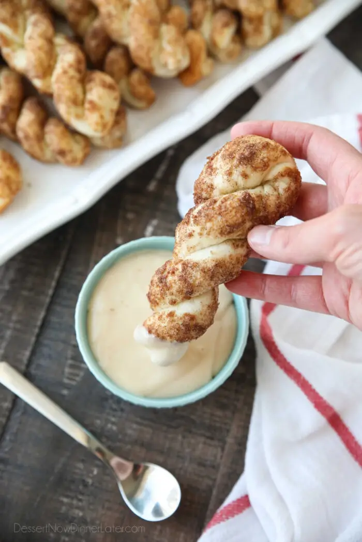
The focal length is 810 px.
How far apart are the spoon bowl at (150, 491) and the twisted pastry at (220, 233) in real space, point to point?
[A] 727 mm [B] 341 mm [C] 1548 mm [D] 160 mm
[D]
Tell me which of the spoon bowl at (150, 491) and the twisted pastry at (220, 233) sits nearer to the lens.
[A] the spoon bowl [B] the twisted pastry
[B]
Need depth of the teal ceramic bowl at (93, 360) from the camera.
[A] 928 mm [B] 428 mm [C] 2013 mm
[B]
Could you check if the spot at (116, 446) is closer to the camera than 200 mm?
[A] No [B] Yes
[A]
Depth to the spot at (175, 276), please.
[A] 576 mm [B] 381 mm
[B]
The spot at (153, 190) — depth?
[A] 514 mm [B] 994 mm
[A]
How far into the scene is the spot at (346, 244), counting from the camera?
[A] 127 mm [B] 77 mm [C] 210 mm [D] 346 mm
[D]
